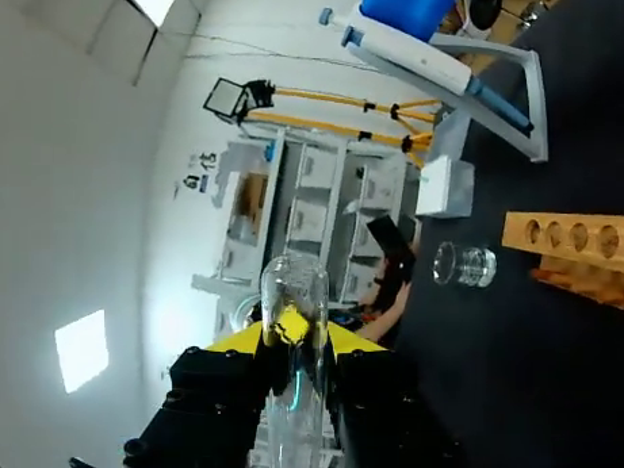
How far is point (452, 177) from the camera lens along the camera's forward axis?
0.457 meters

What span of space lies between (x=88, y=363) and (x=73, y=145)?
1.711 m

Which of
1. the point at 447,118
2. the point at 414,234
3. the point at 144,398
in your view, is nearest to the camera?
the point at 447,118

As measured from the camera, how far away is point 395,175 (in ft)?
6.059

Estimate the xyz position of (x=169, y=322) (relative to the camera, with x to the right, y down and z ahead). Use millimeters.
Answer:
(-1378, 886, 2463)

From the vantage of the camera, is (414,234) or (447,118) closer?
(447,118)

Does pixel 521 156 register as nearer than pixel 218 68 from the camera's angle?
Yes

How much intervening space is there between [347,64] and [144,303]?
3002 mm

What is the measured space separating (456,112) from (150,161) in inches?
102.69

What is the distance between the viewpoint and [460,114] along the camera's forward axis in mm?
464

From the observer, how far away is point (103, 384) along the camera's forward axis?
187.1 cm

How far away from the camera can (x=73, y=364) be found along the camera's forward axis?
143.8 cm

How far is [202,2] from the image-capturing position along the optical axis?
217.3cm

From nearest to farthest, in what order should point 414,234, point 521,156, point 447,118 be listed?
point 521,156, point 447,118, point 414,234

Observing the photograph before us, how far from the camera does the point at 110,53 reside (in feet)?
4.373

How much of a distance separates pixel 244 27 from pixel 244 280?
7.996ft

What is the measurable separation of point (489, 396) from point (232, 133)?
8.236 ft

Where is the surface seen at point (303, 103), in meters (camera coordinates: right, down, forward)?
(-0.061, -1.116, 2.270)

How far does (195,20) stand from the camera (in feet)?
7.299

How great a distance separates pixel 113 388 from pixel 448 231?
3097mm

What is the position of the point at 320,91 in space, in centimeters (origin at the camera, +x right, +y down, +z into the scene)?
(8.3, -124.3, 227.8)

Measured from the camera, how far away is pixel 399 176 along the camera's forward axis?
6.054 ft

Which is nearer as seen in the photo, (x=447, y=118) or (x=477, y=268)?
(x=477, y=268)
